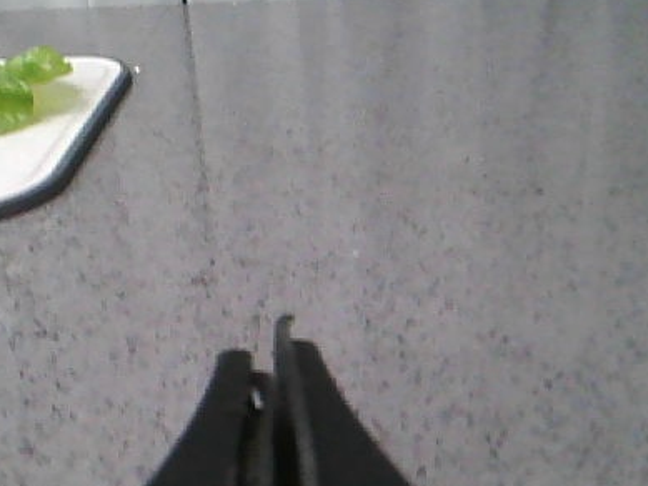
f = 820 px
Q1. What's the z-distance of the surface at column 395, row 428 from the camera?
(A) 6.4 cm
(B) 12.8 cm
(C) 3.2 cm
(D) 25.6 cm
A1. D

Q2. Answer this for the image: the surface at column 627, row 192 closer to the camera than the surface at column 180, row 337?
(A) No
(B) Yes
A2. A

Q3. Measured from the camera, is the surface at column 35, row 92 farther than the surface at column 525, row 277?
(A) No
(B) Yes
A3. B

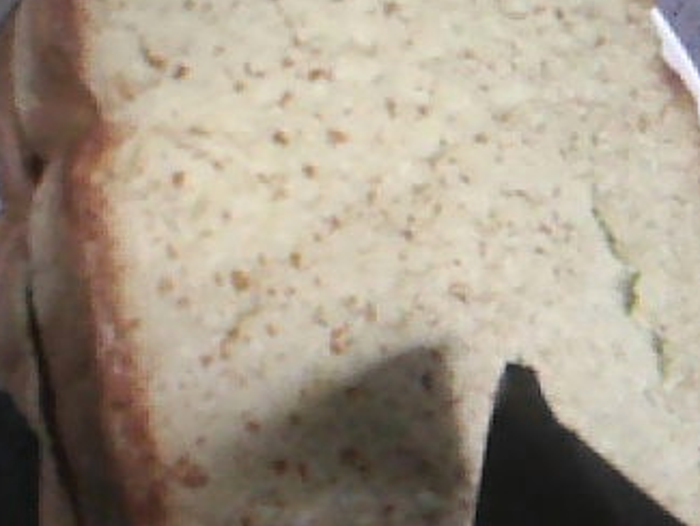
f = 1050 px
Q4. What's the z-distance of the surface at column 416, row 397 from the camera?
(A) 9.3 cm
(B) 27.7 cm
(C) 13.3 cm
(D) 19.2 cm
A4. C

